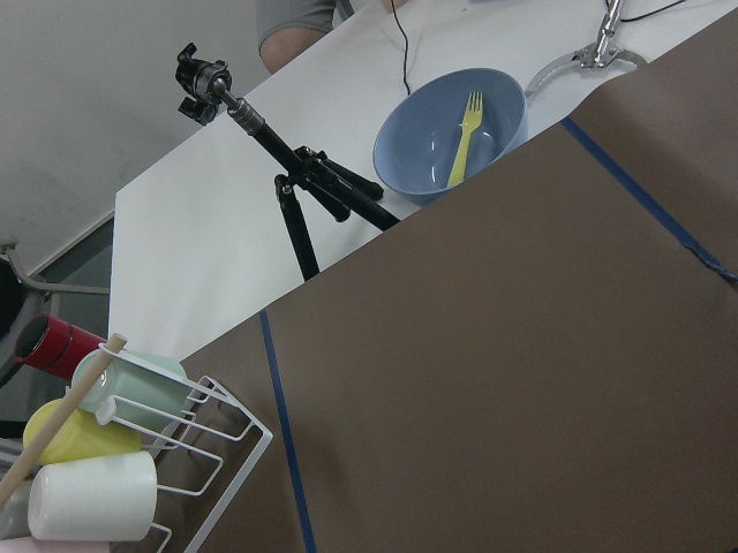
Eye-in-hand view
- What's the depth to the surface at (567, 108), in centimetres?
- Approx. 68.7 cm.
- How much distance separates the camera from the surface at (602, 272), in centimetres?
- Approx. 45.3 cm.
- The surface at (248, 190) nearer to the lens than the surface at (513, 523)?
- No.
